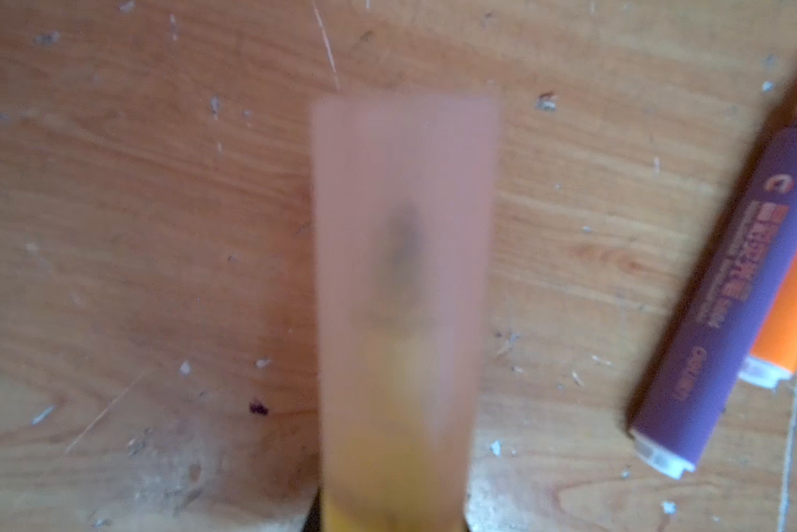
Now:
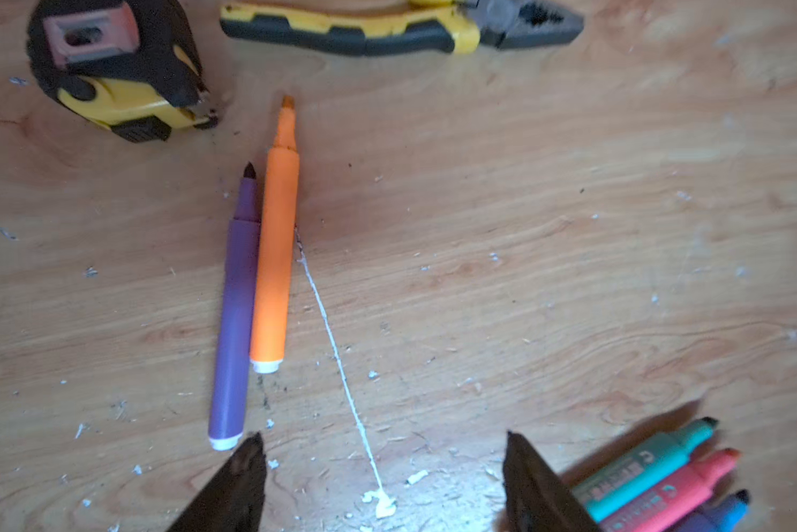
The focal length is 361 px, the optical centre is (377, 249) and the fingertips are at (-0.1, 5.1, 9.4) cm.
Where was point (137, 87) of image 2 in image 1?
out of view
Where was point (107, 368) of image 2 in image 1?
[510, 271]
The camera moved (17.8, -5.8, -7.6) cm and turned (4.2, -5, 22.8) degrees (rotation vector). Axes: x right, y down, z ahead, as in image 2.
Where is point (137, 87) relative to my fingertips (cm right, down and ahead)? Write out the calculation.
Same point in image 1: out of view, so can't triangulate
Depth ≈ 15.1 cm
Right of the camera ≈ -10.1 cm
Down from the camera ≈ -6.3 cm
From the fingertips = (right, down, depth) - fingertips = (-10.1, -6.3, 15.1) - (-0.1, 5.1, 9.4) = (-10.0, -11.4, 5.7) cm
Between the fingers? no
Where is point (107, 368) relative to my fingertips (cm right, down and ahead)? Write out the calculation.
Same point in image 1: (510, 271)
Lens distortion: small
Corrected for the turn = (510, 271) rotated by (-4.2, 5, -22.8) degrees = (550, 236)
Shift in x = 550 - 107 = 443 px
Pixels from centre = 550 - 377 = 173 px
Depth = (focal length × move right - pixels from centre × move ahead) / shift = (361 × 17.8 - 173 × (-7.6)) / 443 = (6425.8 - (-1314.8)) / 443 = 7740.6 / 443 = 17.5 cm
Right of the camera ≈ -13.2 cm
Down from the camera ≈ 5.4 cm
From the fingertips = (right, down, depth) - fingertips = (-13.2, 5.4, 17.5) - (-0.1, 5.1, 9.4) = (-13.1, 0.3, 8.1) cm
Between the fingers? no
